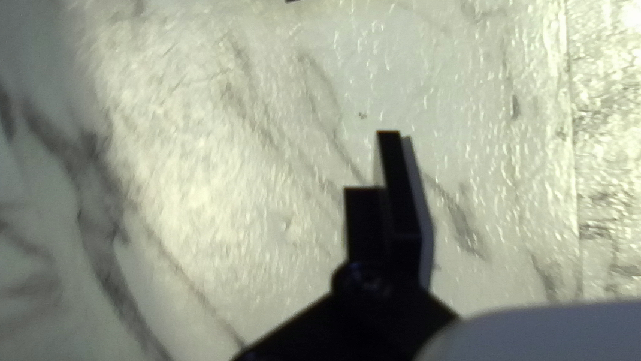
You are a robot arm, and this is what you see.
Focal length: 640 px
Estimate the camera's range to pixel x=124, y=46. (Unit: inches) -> 13.6 inches
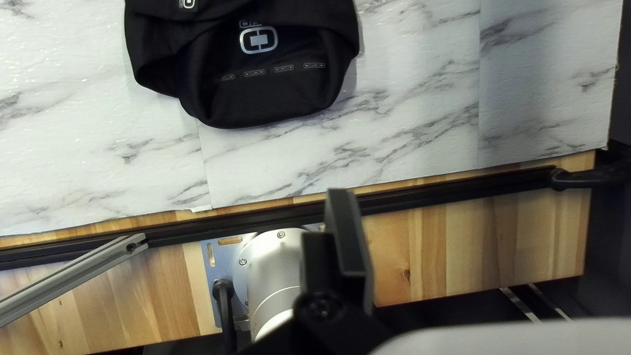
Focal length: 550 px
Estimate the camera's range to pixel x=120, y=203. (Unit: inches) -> 23.0 inches
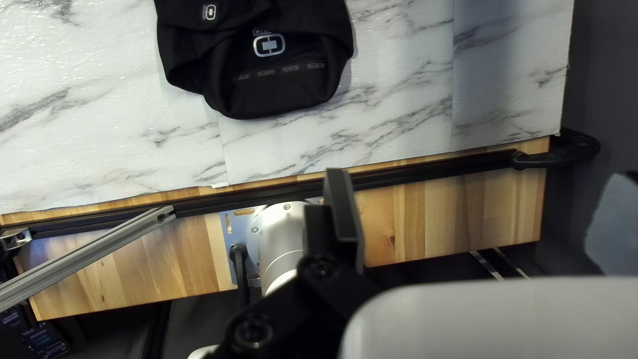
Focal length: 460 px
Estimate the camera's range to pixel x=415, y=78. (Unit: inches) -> 23.3 inches
